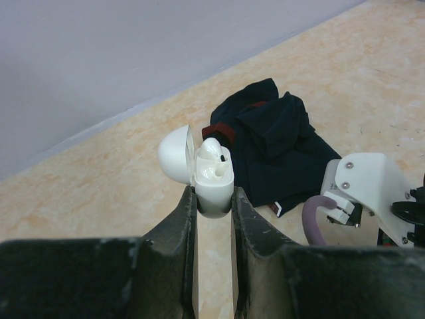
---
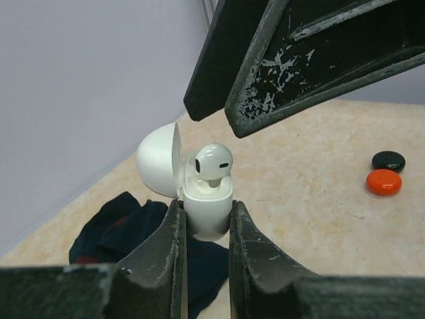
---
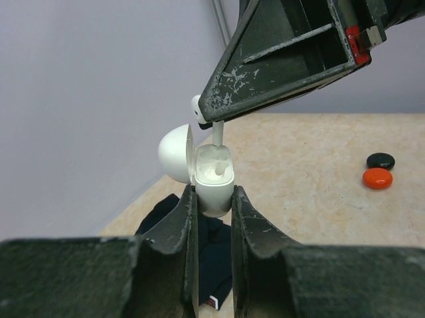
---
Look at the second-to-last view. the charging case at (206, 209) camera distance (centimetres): 12.4
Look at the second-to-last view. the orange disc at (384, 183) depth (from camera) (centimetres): 49.0
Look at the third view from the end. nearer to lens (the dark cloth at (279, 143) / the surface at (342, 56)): dark cloth at (279, 143)
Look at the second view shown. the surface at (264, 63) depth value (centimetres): 10.7
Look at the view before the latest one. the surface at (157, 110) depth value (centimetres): 84.1
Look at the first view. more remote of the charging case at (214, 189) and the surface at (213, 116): surface at (213, 116)
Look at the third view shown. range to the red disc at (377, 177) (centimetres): 47.8
